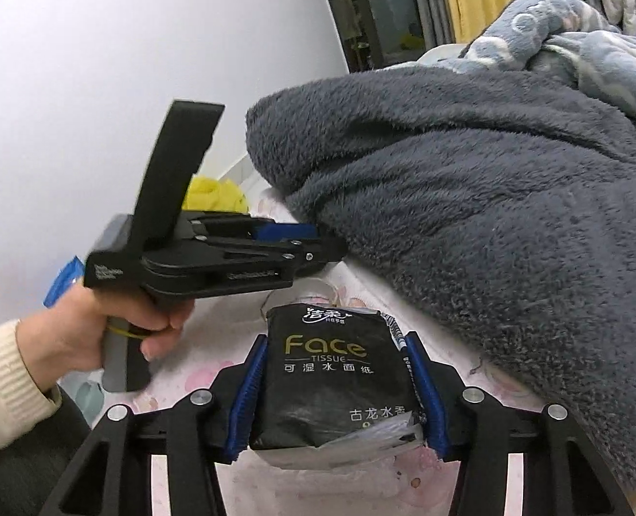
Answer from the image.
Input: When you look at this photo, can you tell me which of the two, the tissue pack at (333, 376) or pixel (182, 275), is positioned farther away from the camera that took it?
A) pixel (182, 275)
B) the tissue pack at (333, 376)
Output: A
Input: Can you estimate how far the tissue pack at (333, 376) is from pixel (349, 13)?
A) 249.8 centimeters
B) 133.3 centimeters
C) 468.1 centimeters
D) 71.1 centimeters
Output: A
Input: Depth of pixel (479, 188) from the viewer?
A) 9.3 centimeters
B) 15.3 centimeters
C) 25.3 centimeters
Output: B
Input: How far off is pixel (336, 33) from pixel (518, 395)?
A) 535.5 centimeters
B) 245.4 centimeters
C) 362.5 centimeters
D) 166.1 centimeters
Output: B
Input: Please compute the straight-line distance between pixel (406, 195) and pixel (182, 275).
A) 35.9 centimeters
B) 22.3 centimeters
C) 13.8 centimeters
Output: C
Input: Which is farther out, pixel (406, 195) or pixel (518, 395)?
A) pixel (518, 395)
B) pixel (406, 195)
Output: B
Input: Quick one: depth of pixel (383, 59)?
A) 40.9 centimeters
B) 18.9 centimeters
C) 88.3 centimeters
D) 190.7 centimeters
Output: D
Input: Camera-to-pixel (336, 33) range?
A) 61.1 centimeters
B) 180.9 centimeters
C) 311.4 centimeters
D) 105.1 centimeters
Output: B
